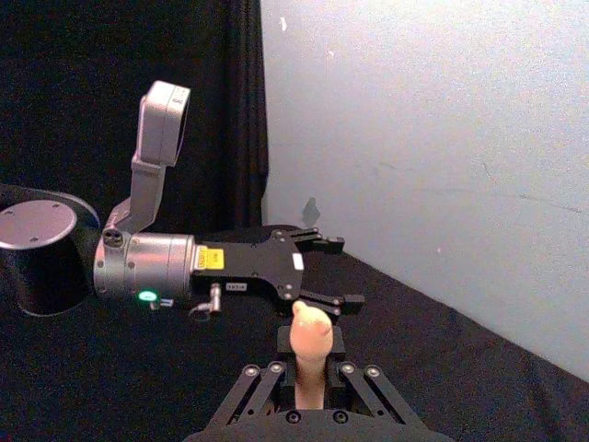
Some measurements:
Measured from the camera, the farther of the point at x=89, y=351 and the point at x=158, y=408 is the point at x=89, y=351.
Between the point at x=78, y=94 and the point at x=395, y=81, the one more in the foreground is the point at x=395, y=81.
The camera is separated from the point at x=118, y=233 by 27 cm.
